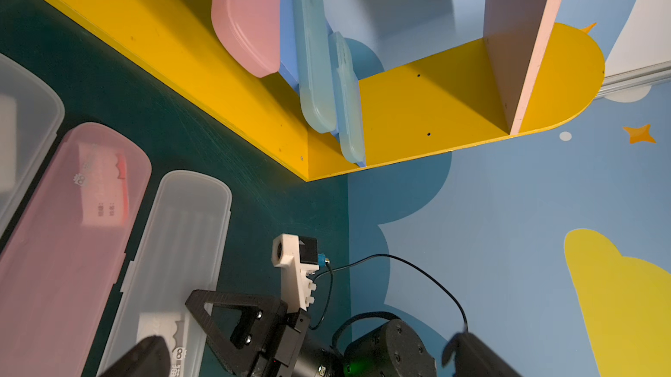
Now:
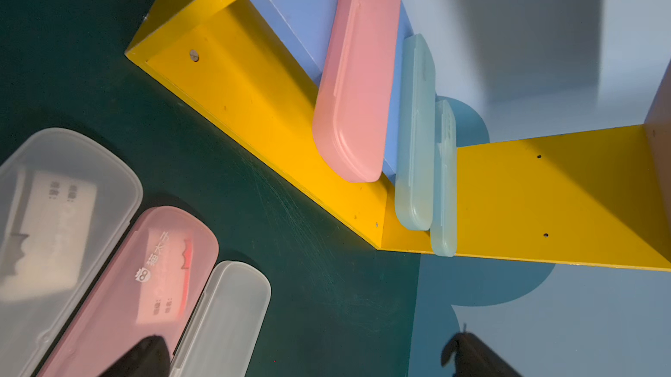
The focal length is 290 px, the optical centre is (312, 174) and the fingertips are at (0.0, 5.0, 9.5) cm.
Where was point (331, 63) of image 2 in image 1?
out of view
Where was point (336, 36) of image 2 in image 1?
out of view
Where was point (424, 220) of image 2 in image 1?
[329, 122]
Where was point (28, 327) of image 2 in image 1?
out of view
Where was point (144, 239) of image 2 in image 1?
[75, 150]
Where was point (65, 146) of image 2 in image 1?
out of view
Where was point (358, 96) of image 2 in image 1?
out of view
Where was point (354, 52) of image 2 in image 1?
out of view
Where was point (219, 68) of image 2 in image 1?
out of view
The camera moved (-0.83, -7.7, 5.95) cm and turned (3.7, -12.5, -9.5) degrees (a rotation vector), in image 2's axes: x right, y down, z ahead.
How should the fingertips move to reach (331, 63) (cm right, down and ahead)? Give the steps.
Same point in image 1: out of view, so can't triangulate
Depth by eye ≈ 19.2 cm
Right of the camera ≈ 1.3 cm
Down from the camera ≈ -6.9 cm
Offset = (right, down, depth) − fingertips = (1.3, -6.9, 19.2) − (0.0, 5.0, 9.5) = (1.3, -11.9, 9.7) cm
Is that point where the fingertips would close? no
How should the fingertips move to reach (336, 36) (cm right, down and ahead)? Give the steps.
Same point in image 1: out of view, so can't triangulate
Depth by eye ≈ 20.0 cm
Right of the camera ≈ 1.7 cm
Down from the camera ≈ -8.9 cm
Offset = (right, down, depth) − fingertips = (1.7, -8.9, 20.0) − (0.0, 5.0, 9.5) = (1.7, -13.9, 10.5) cm
Is that point where the fingertips would close? no
